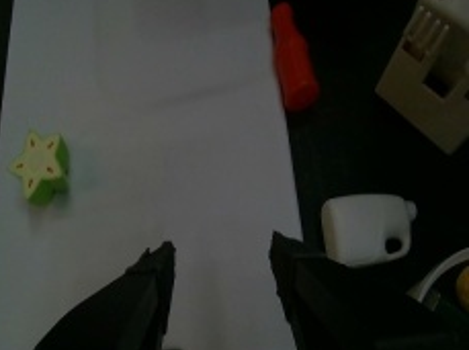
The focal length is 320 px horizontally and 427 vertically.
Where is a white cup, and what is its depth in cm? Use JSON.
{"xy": [365, 220], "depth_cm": 24.0}
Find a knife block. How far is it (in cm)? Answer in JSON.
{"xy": [433, 66], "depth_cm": 24.6}
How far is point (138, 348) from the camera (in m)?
0.083
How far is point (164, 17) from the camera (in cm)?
33.9
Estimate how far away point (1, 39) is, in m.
0.362
